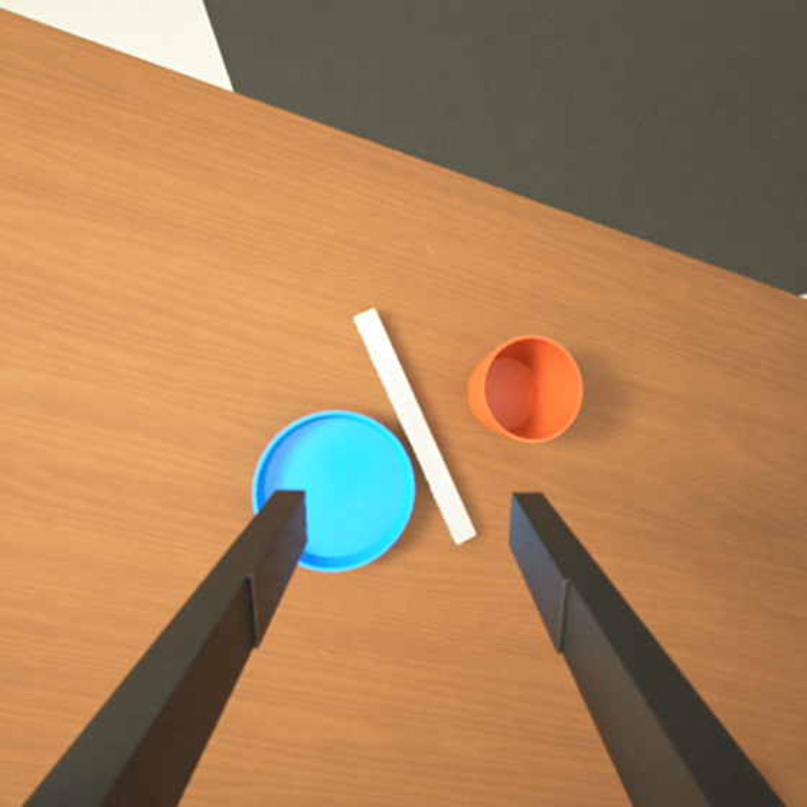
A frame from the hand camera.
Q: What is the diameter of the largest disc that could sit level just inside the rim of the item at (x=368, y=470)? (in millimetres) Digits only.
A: 97
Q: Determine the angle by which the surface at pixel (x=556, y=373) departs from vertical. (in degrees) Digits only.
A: 7
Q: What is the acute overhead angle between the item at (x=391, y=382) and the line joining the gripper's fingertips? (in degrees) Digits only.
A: 65
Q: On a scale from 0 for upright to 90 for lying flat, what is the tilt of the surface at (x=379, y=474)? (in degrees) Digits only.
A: 90
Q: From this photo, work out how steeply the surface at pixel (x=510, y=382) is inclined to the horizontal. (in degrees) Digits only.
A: 0
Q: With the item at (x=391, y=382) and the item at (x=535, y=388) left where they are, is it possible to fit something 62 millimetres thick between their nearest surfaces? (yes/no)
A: No.
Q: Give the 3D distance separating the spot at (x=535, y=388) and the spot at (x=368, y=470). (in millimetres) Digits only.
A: 133
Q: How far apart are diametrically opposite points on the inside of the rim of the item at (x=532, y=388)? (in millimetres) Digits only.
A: 62
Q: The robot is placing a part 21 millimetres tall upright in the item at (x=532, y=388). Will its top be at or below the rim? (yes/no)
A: Yes.
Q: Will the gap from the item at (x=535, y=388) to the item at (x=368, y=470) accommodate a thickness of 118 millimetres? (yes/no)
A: No.
